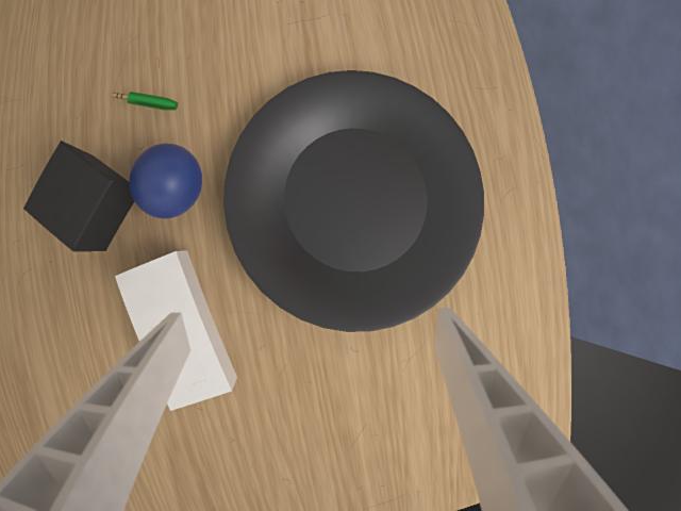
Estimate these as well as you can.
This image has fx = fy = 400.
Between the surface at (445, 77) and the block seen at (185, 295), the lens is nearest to the block seen at (185, 295).
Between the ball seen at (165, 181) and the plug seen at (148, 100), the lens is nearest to the ball.
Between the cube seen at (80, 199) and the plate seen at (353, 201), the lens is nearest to the cube.
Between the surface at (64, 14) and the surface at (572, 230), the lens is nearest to the surface at (64, 14).
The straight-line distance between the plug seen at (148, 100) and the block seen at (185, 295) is 4.9 in.
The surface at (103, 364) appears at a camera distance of 9.0 in.
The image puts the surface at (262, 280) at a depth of 8.9 in.
